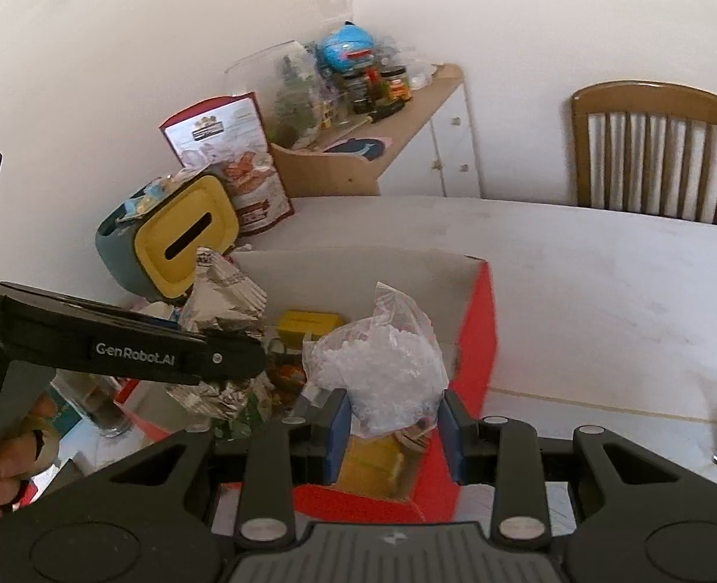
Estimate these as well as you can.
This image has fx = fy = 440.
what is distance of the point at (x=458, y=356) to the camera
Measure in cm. 28.3
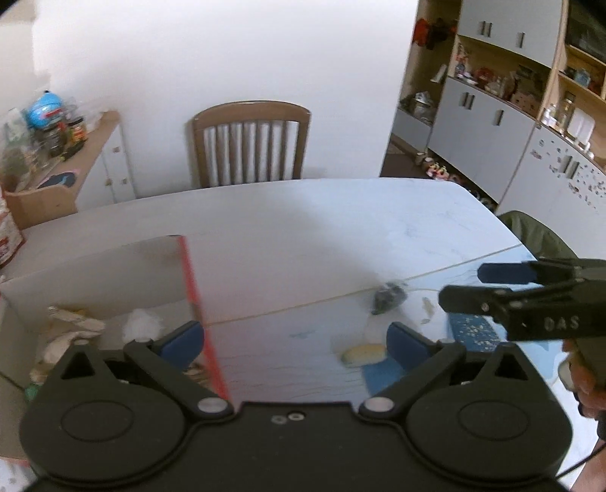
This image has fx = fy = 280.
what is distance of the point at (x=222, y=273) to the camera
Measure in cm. 39.1
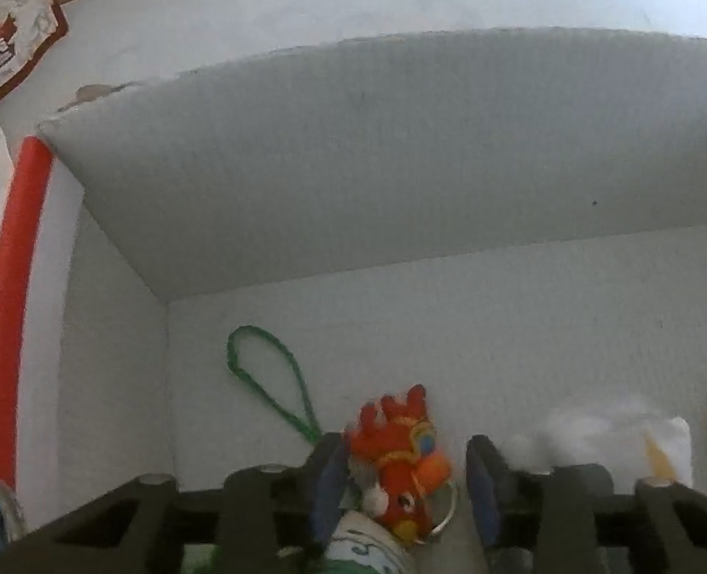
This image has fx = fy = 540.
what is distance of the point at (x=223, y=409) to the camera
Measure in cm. 19.7
